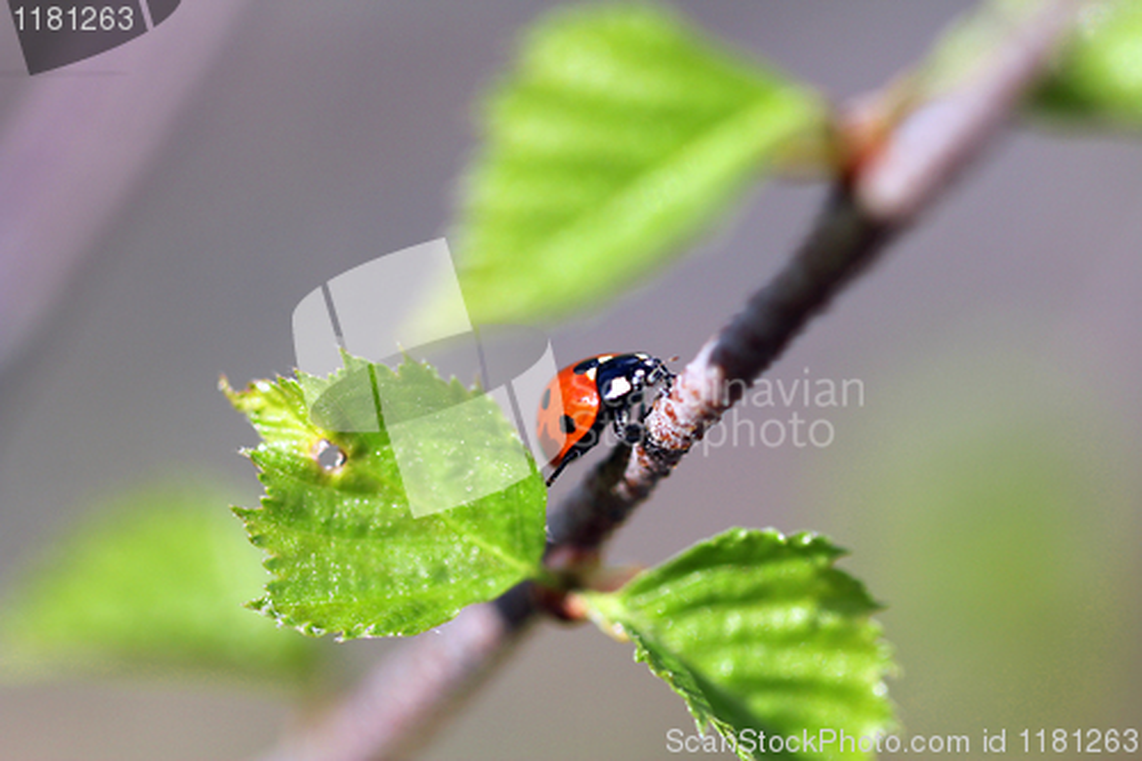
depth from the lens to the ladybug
about 2.5 inches

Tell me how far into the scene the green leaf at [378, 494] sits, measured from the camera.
about 2.1 inches

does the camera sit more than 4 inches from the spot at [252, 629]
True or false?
false

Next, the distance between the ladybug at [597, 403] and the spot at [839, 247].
about 0.8 inches

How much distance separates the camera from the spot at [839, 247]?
about 1.8 inches

